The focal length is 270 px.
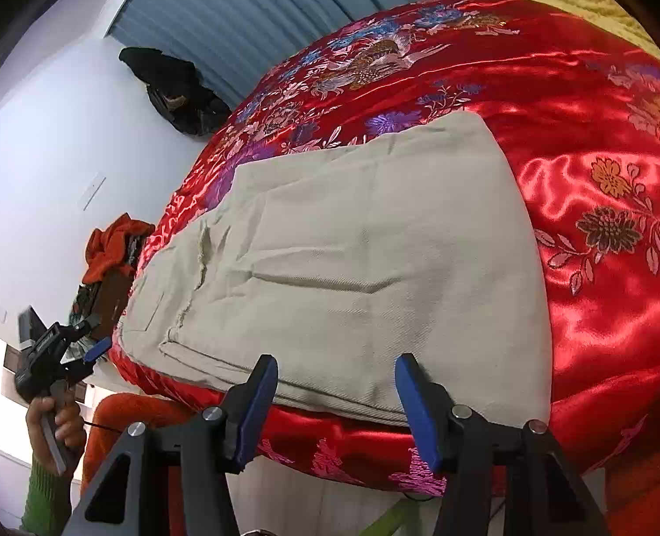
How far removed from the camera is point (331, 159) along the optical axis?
0.743 feet

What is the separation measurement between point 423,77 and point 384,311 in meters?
0.312

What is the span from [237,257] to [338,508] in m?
0.642

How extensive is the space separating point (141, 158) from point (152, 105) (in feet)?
2.112

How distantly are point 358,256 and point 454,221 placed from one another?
2.22 inches

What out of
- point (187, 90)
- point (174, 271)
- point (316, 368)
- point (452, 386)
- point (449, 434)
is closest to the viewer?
point (449, 434)

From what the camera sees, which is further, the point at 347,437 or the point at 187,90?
the point at 187,90

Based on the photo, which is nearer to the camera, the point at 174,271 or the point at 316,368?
the point at 316,368

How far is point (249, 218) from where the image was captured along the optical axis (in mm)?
247

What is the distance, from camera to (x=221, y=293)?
22.7cm

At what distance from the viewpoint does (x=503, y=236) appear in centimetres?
11.2

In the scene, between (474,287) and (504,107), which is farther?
(504,107)

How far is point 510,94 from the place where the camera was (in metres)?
0.168

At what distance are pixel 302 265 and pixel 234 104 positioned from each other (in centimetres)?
296.1

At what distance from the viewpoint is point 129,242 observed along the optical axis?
137.2 centimetres

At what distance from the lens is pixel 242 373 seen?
157mm

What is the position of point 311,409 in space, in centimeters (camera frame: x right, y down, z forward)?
(-1.0, 7.3, 12.6)

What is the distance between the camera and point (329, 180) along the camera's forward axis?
0.659 ft

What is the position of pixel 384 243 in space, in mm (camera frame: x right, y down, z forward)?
(29, -13, 144)

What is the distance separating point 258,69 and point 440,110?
2610 millimetres

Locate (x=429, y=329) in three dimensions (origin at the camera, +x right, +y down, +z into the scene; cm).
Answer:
(4.5, 2.7, 11.2)

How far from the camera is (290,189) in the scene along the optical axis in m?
0.225

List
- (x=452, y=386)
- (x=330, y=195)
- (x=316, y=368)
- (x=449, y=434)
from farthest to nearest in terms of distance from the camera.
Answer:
(x=330, y=195) > (x=316, y=368) > (x=452, y=386) > (x=449, y=434)
